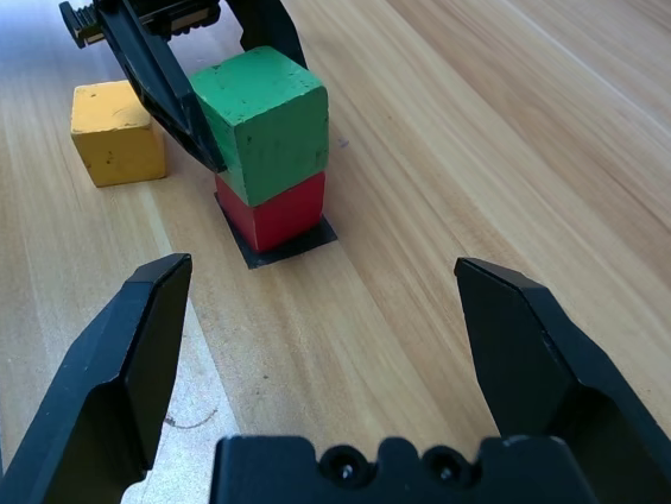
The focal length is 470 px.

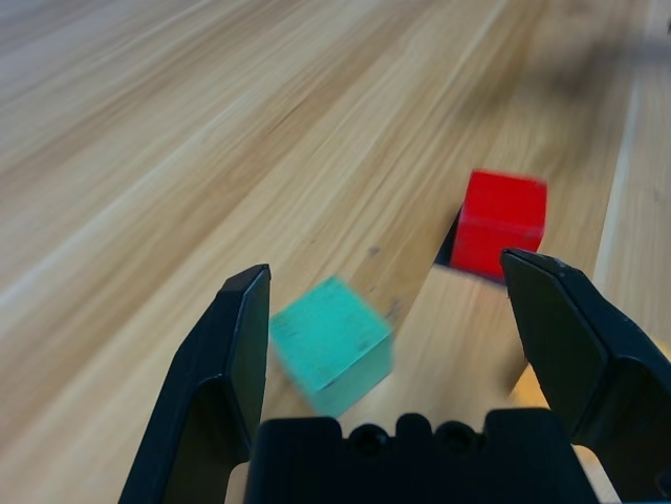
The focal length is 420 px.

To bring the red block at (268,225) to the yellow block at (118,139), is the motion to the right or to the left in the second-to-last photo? left
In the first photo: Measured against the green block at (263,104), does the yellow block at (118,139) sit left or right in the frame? left
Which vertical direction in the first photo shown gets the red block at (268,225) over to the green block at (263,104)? up
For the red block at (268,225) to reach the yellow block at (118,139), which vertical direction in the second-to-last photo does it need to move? up
